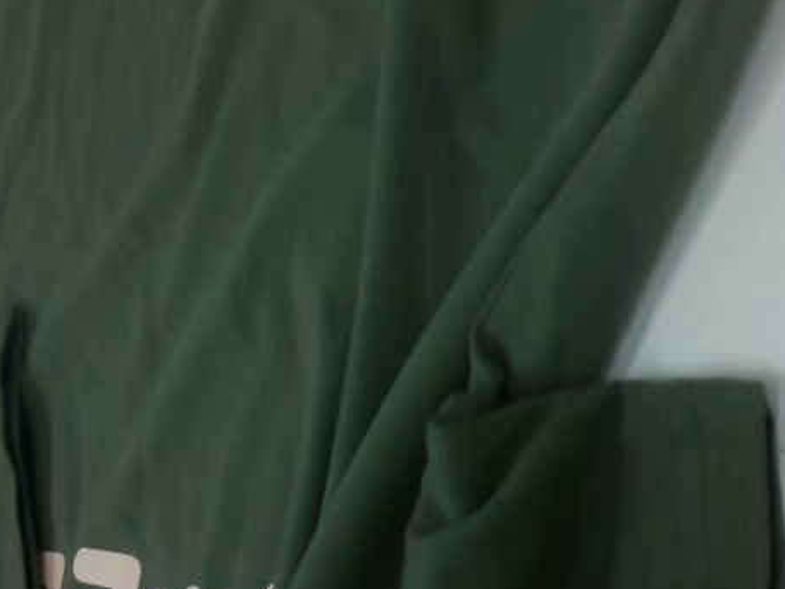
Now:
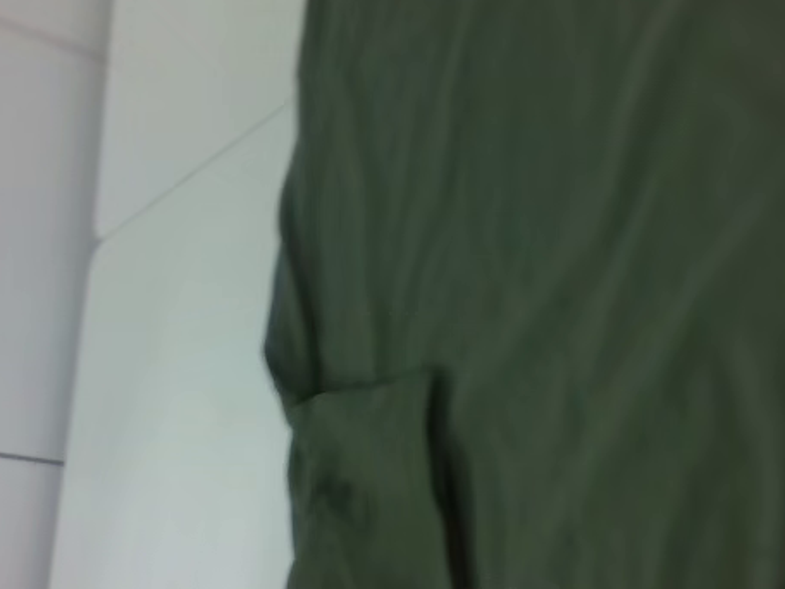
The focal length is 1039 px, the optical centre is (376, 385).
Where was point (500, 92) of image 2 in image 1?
[87, 2]
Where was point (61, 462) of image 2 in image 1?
out of view
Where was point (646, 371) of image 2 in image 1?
[215, 299]
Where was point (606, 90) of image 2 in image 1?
[186, 2]
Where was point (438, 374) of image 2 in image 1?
[18, 311]
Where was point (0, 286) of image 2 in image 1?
out of view
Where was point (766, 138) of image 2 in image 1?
[327, 54]
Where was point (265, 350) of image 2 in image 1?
out of view
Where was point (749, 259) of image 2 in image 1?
[309, 180]
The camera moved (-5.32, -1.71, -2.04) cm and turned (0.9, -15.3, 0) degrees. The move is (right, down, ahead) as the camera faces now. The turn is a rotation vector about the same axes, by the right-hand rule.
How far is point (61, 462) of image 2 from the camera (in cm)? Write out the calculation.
Same point in image 1: out of view, so can't triangulate
Depth by eye ~ 94.8 cm
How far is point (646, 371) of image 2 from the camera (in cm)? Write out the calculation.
Same point in image 1: (215, 299)
Lens distortion: small
Without the rotation = (215, 299) rotated by (-0.9, 15.3, 0) degrees = (494, 316)
Parallax in x = 494 - 646 = -152 px
Pixels from centre = 494 - 376 = 118 px
Depth = (focal length * move right - pixels from centre * move ahead) / parallax = (1039 * (-5.32) - 118 * (-2.04)) / (-152) = (-5527.48 - (-240.72)) / (-152) = -5286.76 / (-152) = 34.8 cm
